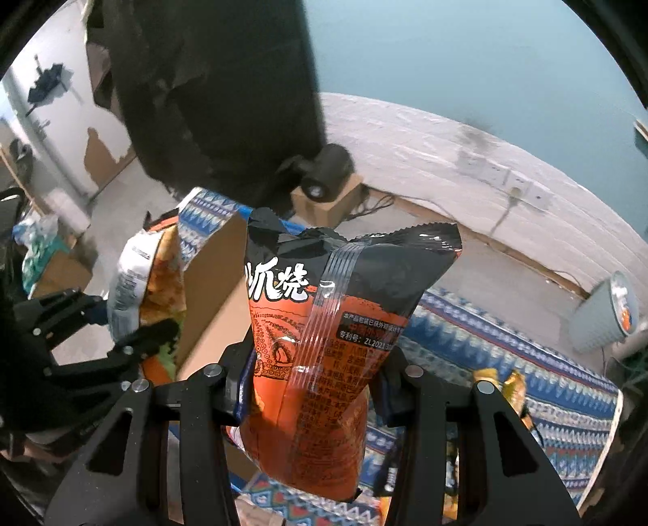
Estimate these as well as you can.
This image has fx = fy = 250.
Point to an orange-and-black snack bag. [336, 324]
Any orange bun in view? no
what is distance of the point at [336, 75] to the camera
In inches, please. 25.5 inches
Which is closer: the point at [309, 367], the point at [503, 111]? the point at [309, 367]
